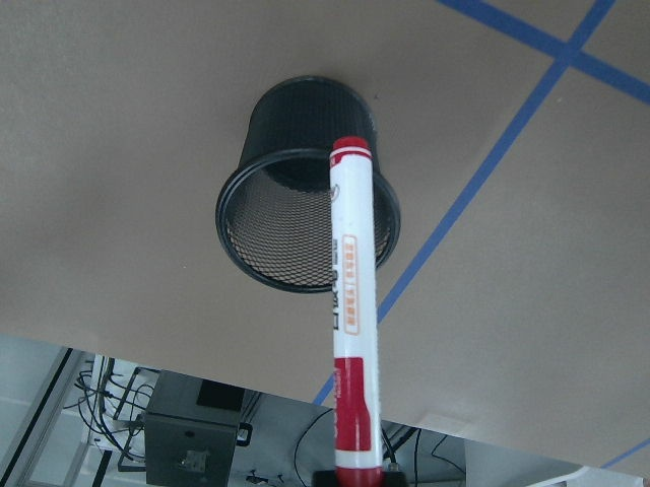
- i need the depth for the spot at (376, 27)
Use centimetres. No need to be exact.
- ~27 cm
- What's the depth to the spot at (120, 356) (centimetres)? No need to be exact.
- ~47 cm
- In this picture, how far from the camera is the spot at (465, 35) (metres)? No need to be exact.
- ~0.27 m
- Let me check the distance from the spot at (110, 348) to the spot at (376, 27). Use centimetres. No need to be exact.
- ~39 cm
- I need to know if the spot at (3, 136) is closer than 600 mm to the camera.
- Yes
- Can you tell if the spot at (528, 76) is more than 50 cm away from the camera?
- No
